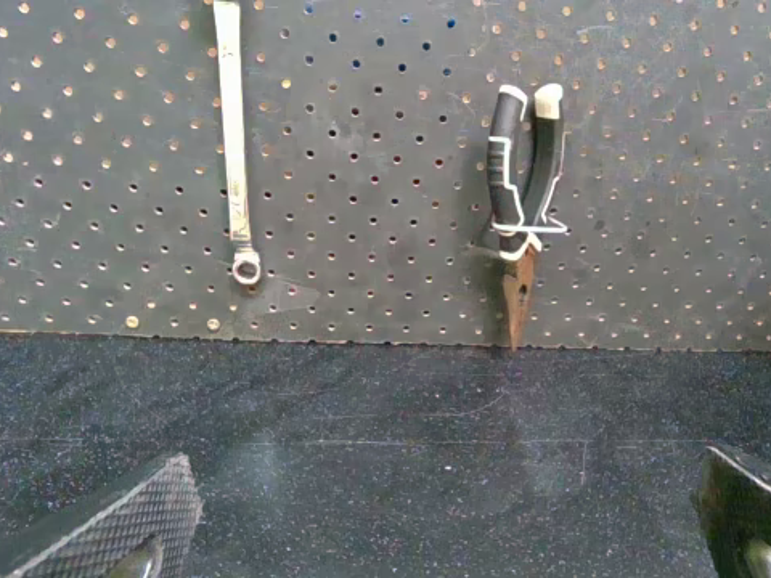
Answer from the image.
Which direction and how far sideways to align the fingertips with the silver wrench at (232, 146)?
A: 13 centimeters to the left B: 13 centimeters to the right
A
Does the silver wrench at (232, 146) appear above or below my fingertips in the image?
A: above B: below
A
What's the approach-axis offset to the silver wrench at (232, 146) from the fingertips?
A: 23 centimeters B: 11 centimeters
A
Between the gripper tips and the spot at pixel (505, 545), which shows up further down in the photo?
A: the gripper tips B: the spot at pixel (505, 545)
B
